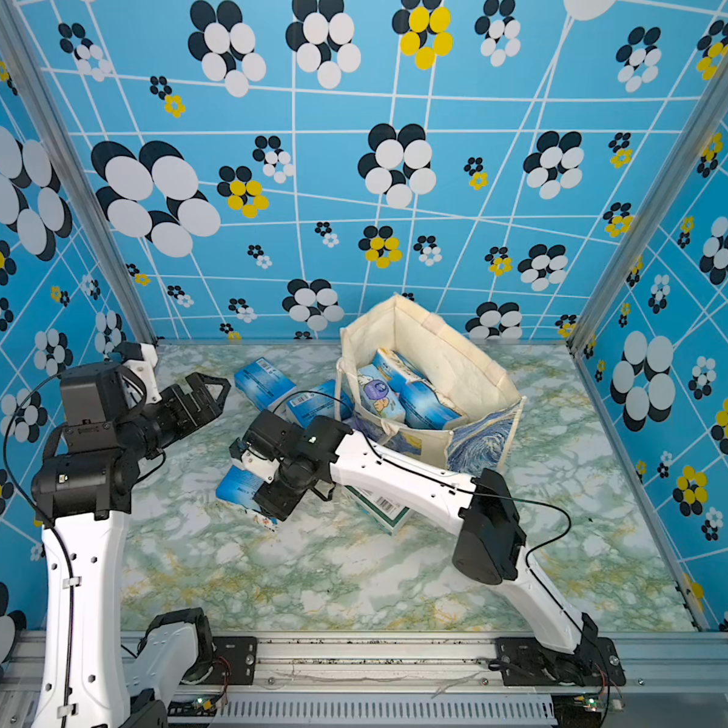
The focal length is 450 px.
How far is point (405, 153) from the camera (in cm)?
88.8
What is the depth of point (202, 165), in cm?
90.6
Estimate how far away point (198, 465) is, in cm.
99.6
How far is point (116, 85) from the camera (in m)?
0.80
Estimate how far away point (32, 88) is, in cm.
76.4
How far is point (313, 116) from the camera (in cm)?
84.0
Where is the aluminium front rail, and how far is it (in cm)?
(296, 663), 76.4 cm
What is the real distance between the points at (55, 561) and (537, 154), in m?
1.02
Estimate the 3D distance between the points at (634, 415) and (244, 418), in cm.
92.6
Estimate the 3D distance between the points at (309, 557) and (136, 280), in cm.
78.3
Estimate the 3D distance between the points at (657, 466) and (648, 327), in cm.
30.4
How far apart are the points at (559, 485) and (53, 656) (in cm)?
92.8
